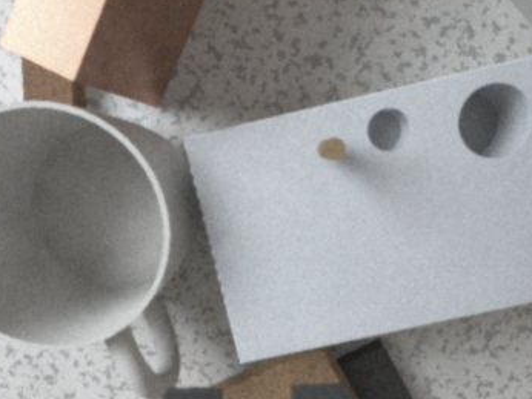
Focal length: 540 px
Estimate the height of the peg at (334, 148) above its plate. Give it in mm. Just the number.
28
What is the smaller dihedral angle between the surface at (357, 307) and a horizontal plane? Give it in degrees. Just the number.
0
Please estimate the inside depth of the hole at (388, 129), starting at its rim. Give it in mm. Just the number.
14
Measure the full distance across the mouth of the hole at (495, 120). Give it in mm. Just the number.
24
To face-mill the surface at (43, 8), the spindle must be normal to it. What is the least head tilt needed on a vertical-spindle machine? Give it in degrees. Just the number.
0
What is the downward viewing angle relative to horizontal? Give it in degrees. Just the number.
84
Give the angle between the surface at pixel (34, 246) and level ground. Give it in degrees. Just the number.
86
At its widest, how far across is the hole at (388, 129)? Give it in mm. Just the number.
14
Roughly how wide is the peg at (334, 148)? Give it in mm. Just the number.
6
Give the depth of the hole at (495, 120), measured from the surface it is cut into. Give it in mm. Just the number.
30
